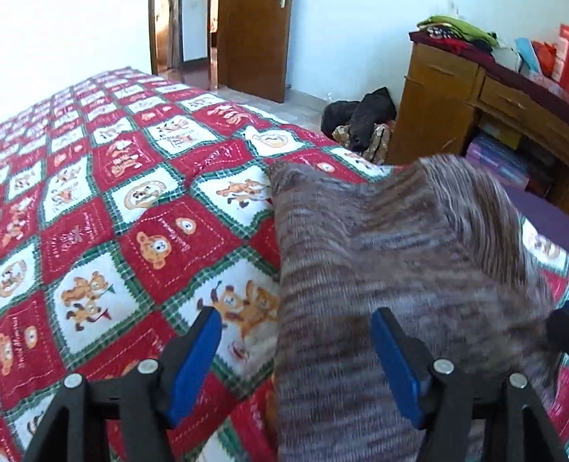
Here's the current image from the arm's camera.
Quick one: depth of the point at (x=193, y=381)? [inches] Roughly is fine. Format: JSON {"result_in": 3}
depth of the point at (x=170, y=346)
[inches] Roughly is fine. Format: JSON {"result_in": 3}
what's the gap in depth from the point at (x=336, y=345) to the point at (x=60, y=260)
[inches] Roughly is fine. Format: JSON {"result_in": 3}
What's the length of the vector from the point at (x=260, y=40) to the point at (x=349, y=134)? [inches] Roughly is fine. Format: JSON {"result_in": 57}
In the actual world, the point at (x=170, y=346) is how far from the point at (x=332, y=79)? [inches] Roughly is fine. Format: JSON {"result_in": 87}
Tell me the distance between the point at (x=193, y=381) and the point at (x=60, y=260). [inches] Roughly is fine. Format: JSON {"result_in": 9}
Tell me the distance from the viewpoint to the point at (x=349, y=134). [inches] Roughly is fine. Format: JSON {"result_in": 55}
